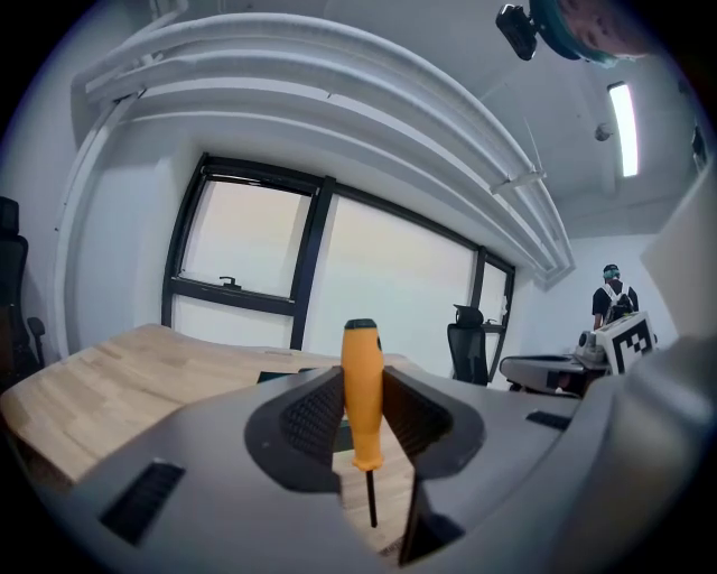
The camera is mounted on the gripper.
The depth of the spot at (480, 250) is 151.4 centimeters.
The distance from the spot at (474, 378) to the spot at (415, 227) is 118.6 centimeters.
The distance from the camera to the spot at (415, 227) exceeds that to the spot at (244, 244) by 40.1 centimeters.
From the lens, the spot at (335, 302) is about 111.4 centimeters away.
